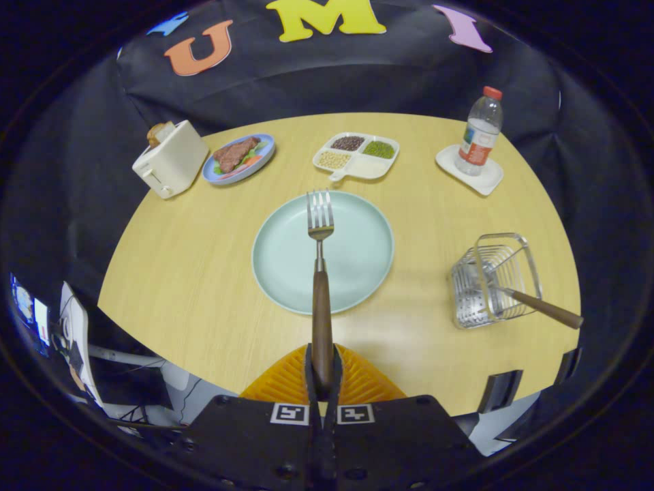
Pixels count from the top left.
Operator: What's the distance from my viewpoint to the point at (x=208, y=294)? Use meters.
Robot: 0.32 meters
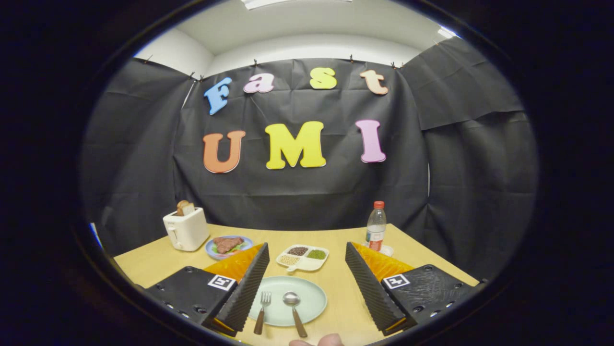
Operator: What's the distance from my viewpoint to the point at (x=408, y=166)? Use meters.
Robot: 0.86 meters
